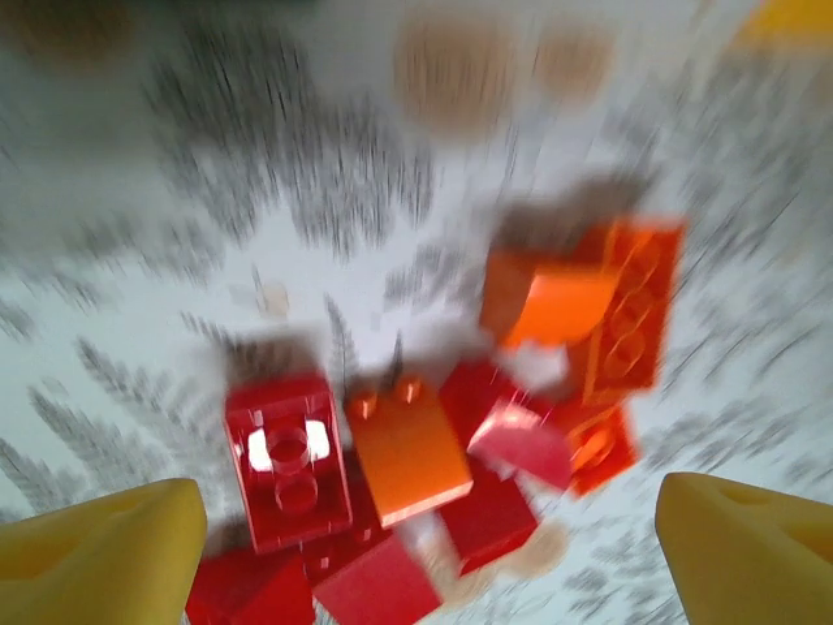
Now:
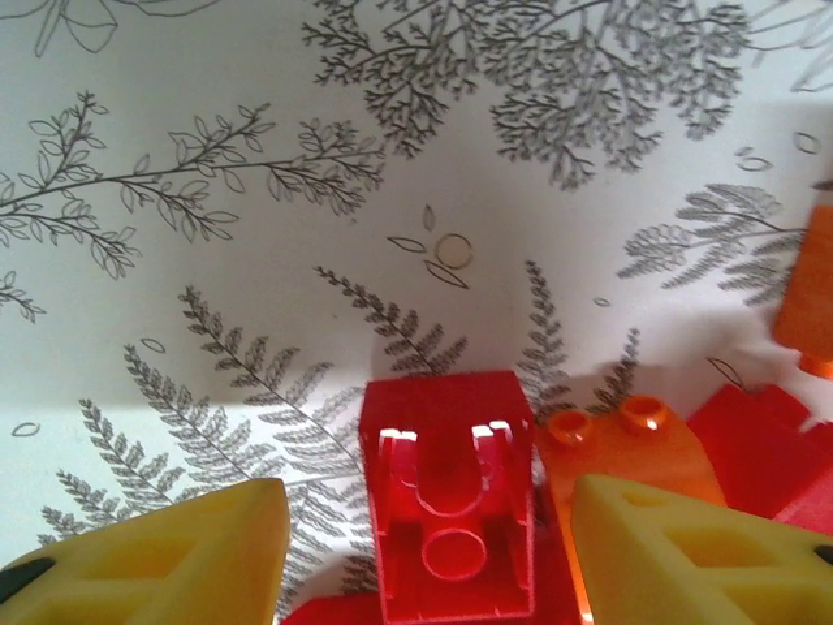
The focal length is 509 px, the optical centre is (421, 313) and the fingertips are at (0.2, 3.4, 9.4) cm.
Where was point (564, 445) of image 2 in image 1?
[361, 416]
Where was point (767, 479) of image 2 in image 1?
[474, 414]
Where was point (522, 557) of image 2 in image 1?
[341, 490]
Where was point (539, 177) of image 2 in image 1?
[325, 245]
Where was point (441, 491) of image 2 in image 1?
[285, 458]
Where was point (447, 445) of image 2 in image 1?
[284, 428]
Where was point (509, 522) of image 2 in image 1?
[331, 471]
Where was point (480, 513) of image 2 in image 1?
[312, 467]
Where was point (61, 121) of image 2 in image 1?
out of view
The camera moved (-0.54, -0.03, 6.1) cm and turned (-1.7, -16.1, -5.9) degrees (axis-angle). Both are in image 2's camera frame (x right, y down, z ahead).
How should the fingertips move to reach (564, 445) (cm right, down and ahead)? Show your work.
Same point in image 1: (361, 416)
Lens distortion: small
Corrected for the turn = (361, 416) rotated by (1.7, 16.1, 5.9) degrees = (495, 401)
Parallax in x = 495 − 564 = -69 px
Pixels from centre = 495 − 421 = 74 px
Depth = (focal length × move right − pixels from centre × move ahead) ÷ parallax = (509 × (-0.54) − 74 × 6.1) ÷ (-69) = (-274.86 − 451.4) ÷ (-69) = -726.26 ÷ (-69) = 10.5 cm
Right of the camera = (x − centre x) × depth ÷ focal length = (564 − 421) × 10.5 ÷ 509 = 2.9 cm
Down from the camera = (y − centre y) × depth ÷ focal length = (445 − 313) × 10.5 ÷ 509 = 2.7 cm
Offset = (right, down, depth) − fingertips = (2.9, 2.7, 10.5) − (0.2, 3.4, 9.4) = (2.7, -0.7, 1.1) cm
Between the fingers? maybe
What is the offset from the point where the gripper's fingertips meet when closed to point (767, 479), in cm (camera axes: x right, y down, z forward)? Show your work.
Same point in image 1: (474, 414)
Lens distortion: small
Corrected for the turn = (474, 414) rotated by (1.7, 16.1, 5.9) degrees = (615, 418)
Parallax in x = 615 − 767 = -152 px
Pixels from centre = 615 − 421 = 194 px
Depth = (focal length × move right − pixels from centre × move ahead) ÷ parallax = (509 × (-0.54) − 194 × 6.1) ÷ (-152) = (-274.86 − 1183.4) ÷ (-152) = -1458.26 ÷ (-152) = 9.6 cm
Right of the camera = (x − centre x) × depth ÷ focal length = (767 − 421) × 9.6 ÷ 509 = 6.5 cm
Down from the camera = (y − centre y) × depth ÷ focal length = (479 − 313) × 9.6 ÷ 509 = 3.1 cm
Offset = (right, down, depth) − fingertips = (6.5, 3.1, 9.6) − (0.2, 3.4, 9.4) = (6.3, -0.3, 0.2) cm
Between the fingers? no
